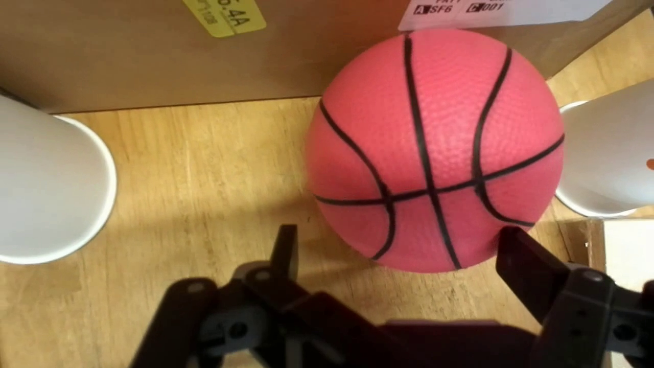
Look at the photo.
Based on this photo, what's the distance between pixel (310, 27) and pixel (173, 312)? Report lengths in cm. 12.7 centimeters
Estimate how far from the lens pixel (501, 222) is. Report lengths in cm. 15.0 centimeters
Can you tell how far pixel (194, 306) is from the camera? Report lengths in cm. 9.8 centimeters
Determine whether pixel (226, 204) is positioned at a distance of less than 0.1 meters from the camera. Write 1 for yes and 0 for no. 0
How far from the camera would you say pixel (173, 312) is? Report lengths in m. 0.096 meters
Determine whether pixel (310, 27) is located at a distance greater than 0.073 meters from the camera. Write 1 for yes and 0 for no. 1
